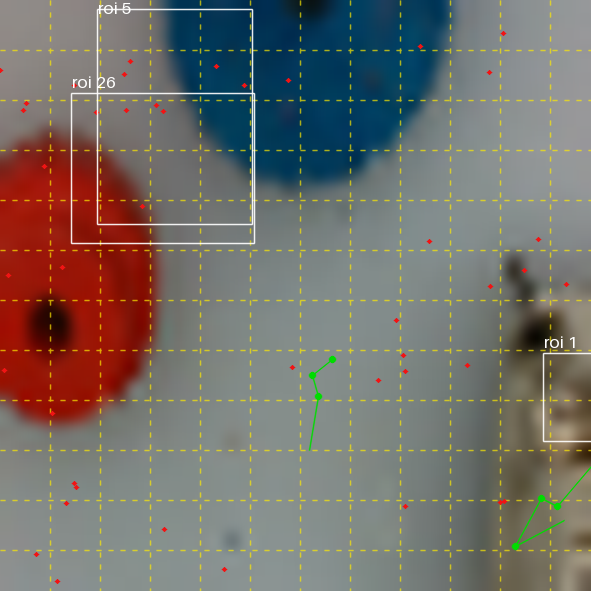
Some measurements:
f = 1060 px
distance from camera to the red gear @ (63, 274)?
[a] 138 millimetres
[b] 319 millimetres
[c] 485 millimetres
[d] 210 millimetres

[b] 319 millimetres

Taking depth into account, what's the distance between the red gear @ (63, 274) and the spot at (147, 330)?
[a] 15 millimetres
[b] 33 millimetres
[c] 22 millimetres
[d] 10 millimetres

[b] 33 millimetres

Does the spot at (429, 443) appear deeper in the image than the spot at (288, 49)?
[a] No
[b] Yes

[b] Yes

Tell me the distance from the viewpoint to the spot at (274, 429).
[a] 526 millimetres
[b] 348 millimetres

[b] 348 millimetres

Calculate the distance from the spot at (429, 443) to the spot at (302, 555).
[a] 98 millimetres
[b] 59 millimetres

[b] 59 millimetres

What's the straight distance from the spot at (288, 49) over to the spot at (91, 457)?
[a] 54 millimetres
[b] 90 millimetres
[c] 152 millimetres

[c] 152 millimetres

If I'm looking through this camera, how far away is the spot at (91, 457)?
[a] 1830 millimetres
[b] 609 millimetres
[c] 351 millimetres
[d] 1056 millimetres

[c] 351 millimetres

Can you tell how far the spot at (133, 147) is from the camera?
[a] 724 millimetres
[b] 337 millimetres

[b] 337 millimetres

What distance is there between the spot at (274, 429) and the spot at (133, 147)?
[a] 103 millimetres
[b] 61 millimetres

[a] 103 millimetres

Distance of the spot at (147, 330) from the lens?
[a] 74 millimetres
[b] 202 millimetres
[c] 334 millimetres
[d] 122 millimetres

[c] 334 millimetres

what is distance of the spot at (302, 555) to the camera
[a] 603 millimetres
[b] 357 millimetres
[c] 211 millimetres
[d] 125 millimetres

[b] 357 millimetres

